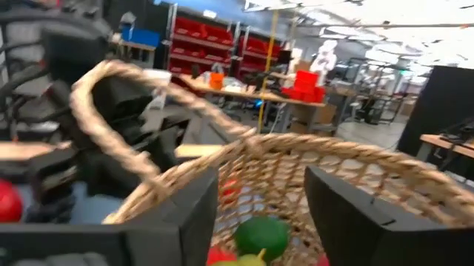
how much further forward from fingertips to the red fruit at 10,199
Approx. 15.9 cm.
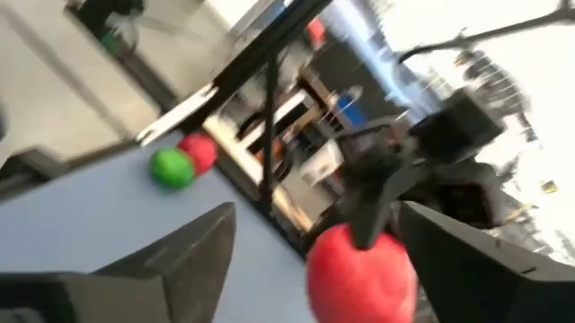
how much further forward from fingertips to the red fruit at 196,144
Approx. 34.6 cm.
